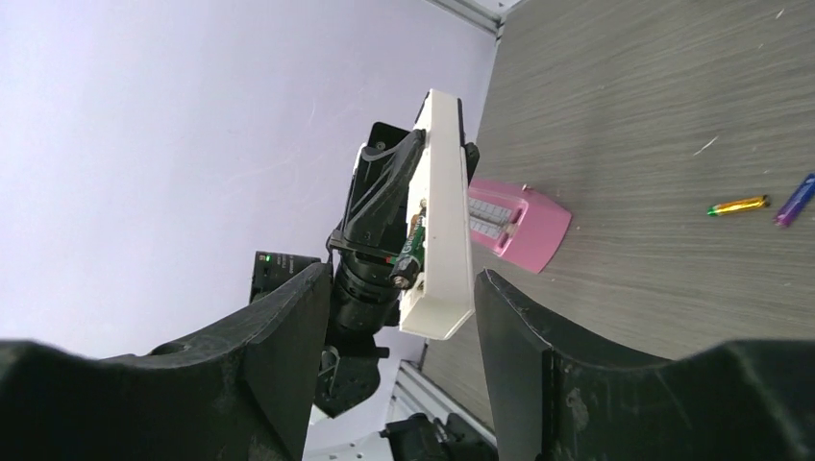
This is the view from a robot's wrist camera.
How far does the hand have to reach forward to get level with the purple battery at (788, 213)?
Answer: 13.2cm
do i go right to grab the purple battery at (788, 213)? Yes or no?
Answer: yes
